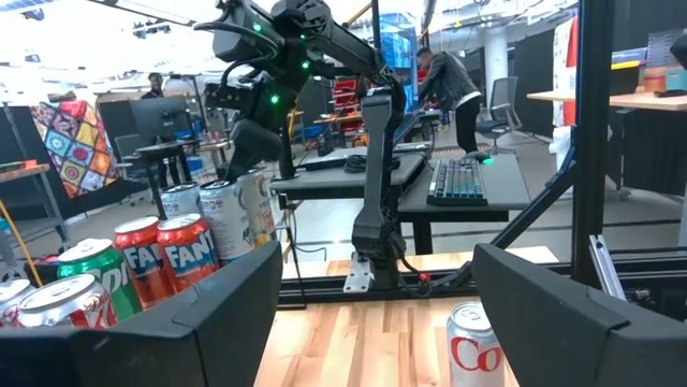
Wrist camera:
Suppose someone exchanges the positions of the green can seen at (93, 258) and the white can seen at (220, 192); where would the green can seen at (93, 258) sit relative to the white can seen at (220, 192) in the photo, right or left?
right

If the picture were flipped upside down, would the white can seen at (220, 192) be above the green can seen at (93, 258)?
no

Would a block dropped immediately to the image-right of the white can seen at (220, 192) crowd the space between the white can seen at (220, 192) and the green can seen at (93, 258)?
no

